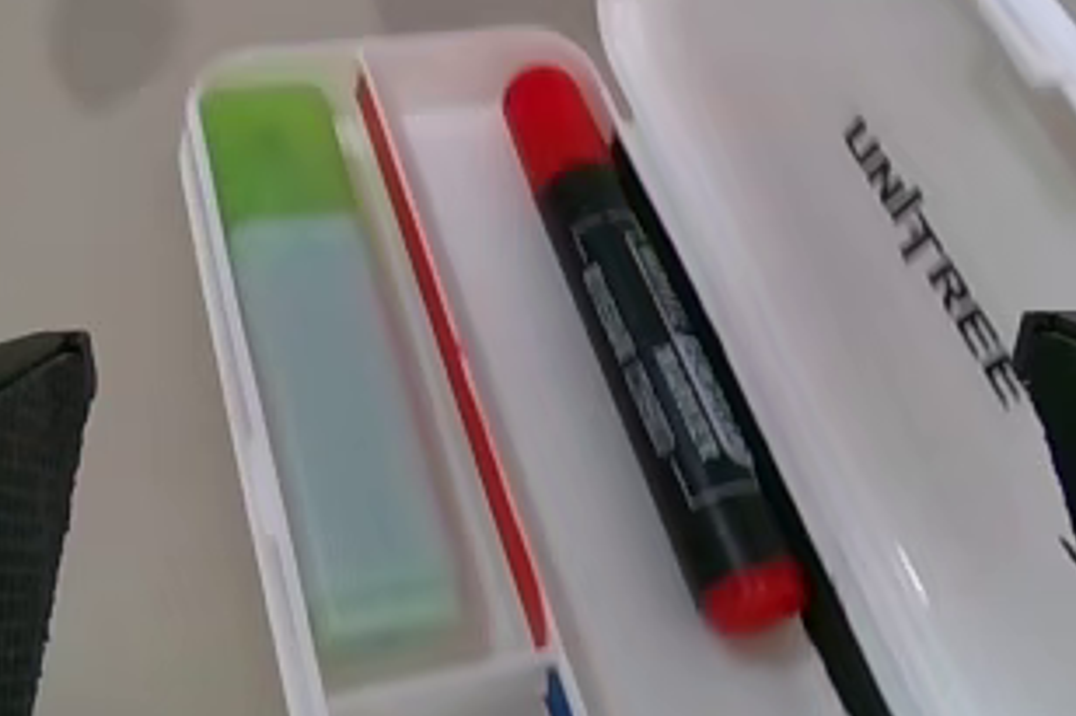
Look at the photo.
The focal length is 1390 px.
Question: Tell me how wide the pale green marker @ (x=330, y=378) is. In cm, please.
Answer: Best guess: 2.4 centimeters.

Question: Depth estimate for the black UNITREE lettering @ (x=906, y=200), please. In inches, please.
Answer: Approximately 8.4 inches.

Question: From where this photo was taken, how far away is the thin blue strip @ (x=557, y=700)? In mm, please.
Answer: Close to 213 millimeters.

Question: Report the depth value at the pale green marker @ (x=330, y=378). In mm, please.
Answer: I'd say 247 millimeters.

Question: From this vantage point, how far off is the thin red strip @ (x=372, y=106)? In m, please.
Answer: 0.282 meters from the camera.

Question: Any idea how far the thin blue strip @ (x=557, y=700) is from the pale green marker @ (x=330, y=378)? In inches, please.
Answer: Approximately 2.7 inches.

